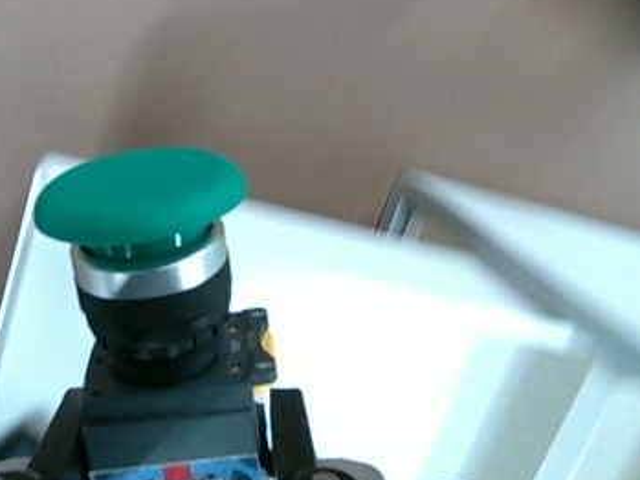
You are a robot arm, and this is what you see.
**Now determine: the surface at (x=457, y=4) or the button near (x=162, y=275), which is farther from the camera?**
The surface at (x=457, y=4) lies farther out.

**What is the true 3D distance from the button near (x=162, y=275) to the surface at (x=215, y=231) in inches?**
My estimate is 0.6 inches.

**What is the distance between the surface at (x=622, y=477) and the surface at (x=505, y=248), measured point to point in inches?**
I'd say 3.5 inches.

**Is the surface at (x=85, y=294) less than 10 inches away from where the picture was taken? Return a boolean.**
True

